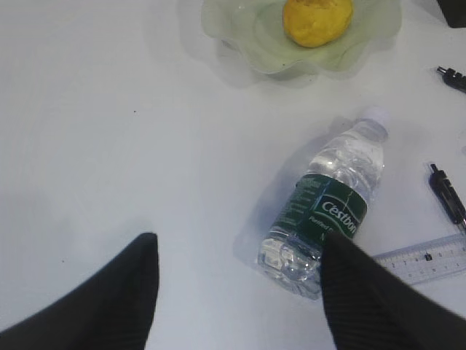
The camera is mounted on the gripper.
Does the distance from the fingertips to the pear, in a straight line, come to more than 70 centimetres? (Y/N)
N
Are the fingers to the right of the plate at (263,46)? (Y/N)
N
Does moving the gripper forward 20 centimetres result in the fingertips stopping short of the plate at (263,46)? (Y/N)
Y
